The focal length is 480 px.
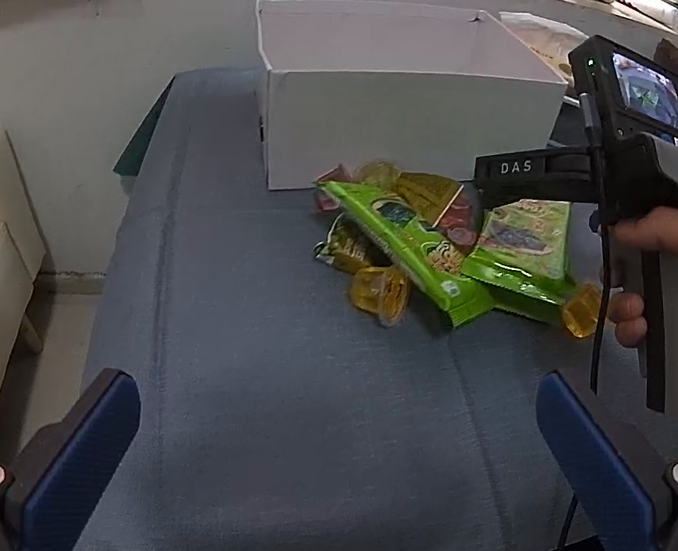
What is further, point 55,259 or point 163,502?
point 55,259

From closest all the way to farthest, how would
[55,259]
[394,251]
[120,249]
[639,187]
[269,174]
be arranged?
1. [639,187]
2. [394,251]
3. [120,249]
4. [269,174]
5. [55,259]

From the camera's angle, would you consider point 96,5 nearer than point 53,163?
Yes

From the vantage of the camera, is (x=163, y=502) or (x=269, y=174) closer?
(x=163, y=502)

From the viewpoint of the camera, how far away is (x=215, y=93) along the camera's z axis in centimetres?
55.3

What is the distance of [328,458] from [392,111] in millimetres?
279

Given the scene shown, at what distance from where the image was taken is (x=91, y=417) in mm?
87

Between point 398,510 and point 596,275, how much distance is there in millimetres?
280

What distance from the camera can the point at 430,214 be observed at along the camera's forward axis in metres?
0.385

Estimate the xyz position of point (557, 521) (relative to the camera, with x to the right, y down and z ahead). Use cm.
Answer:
(13.6, 15.9, 25.5)

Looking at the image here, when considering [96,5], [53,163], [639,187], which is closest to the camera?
[639,187]

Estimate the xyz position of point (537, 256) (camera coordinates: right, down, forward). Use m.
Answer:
(0.148, -0.012, 0.339)

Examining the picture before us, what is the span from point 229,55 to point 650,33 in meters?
0.770

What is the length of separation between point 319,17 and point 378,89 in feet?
0.663

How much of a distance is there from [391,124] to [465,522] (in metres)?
0.317

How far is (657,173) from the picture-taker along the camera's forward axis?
0.582 feet

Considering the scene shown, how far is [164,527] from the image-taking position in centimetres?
23.5

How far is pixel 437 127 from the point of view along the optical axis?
1.354ft

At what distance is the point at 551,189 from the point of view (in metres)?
0.250

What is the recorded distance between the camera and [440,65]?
575 mm

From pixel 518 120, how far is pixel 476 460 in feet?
1.027

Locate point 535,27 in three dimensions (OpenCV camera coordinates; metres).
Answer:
(0.246, -0.304, 0.505)

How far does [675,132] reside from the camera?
216mm
